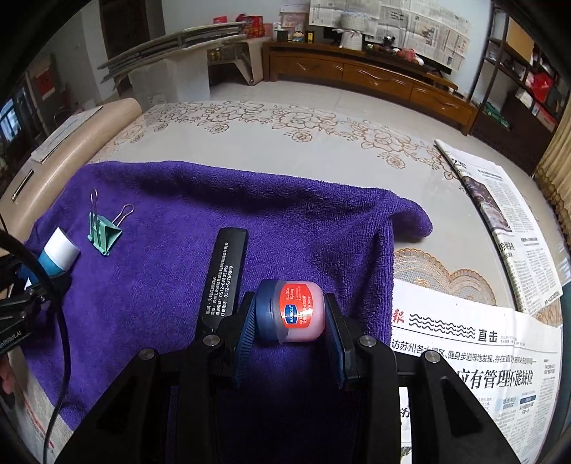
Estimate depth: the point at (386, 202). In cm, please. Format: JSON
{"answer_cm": 11.9}
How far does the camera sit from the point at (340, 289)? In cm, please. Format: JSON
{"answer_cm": 12.6}
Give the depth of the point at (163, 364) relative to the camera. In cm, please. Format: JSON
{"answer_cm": 6.2}
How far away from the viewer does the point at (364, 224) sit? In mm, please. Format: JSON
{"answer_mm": 121}
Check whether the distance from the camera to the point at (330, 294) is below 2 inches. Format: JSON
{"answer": false}
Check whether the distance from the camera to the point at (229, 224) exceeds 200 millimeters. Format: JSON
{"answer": false}
